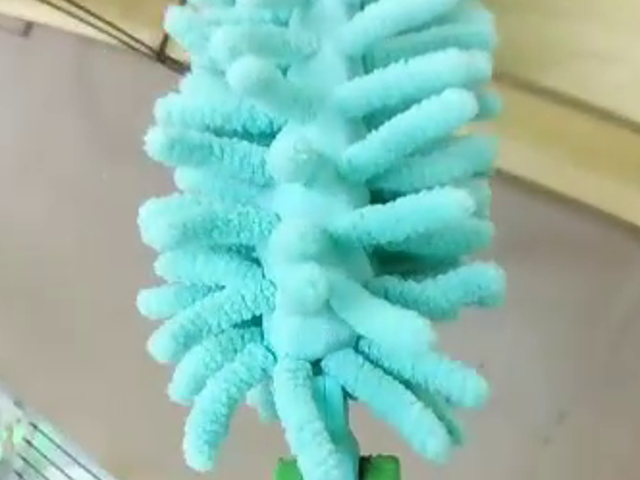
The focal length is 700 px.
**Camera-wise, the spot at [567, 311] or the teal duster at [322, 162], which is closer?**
The closer one is the teal duster at [322, 162].

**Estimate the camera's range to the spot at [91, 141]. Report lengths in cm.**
Estimated at 77.5 centimeters.

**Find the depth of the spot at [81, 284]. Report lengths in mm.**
It's 754 millimeters away.

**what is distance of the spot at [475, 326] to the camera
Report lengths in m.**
Depth: 0.564 meters.

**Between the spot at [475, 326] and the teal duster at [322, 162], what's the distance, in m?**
My estimate is 0.472 meters.

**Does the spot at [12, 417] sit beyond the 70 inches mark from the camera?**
no

